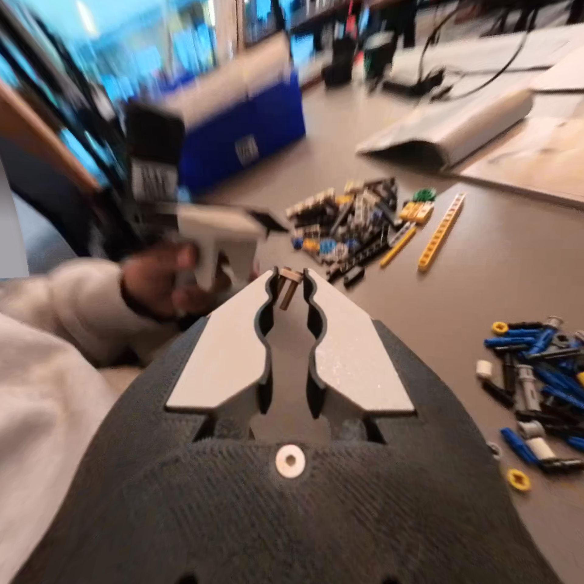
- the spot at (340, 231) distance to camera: 27 centimetres
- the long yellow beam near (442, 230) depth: 22 centimetres
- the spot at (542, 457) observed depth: 11 centimetres
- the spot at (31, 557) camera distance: 4 centimetres
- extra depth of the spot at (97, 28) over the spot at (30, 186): 295 centimetres
